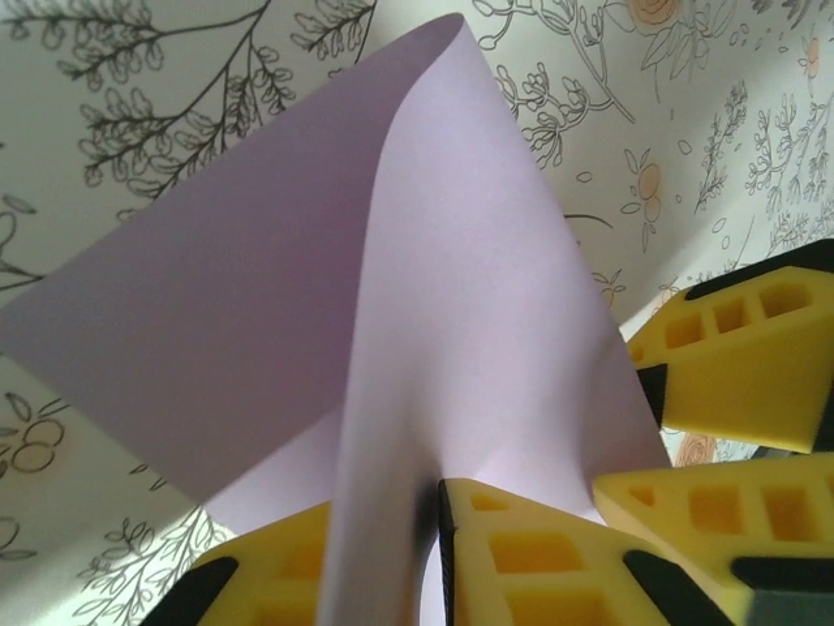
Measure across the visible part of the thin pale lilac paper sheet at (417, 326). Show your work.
Physical size ≈ 9.4 cm
Edge pixels: (180, 487), (567, 226)
Size in the image = sqrt((567 - 180)^2 + (487 - 226)^2) = 467 px
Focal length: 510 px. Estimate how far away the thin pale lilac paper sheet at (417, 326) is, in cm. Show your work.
Distance = focal length * physical size / size in the image = 510 * 9.4 / 467 = 10.3 cm
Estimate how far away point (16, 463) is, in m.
0.078
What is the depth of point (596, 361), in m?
0.125
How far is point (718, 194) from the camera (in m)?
0.201
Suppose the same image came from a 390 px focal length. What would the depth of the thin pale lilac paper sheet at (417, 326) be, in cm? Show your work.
Distance = focal length * physical size / size in the image = 390 * 9.4 / 467 = 7.9 cm
